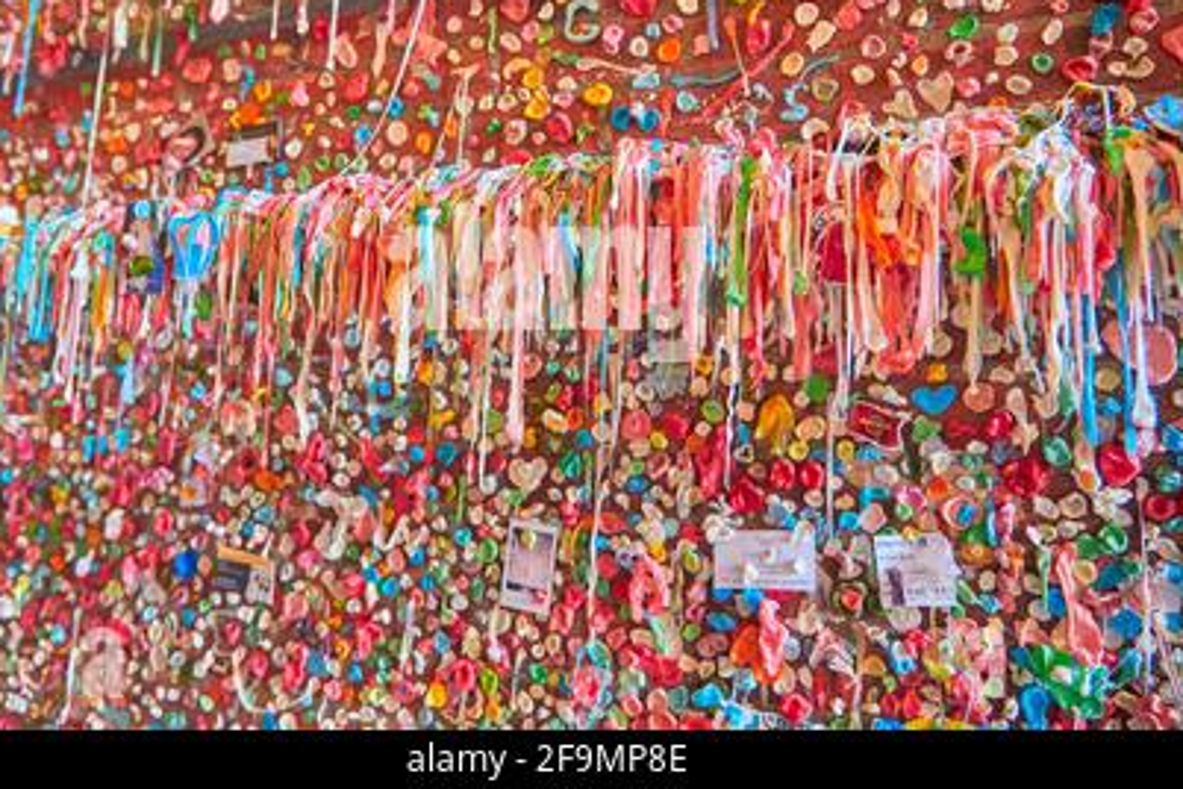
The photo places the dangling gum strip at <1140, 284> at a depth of 113 centimetres.
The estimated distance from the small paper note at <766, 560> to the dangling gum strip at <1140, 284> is 46 centimetres.
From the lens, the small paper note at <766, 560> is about 140 centimetres away.
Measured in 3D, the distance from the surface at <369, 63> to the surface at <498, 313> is 53 centimetres.
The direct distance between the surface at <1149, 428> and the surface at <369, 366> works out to 86 centimetres.
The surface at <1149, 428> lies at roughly 125 centimetres from the camera.
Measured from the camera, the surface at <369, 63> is 173 centimetres away.
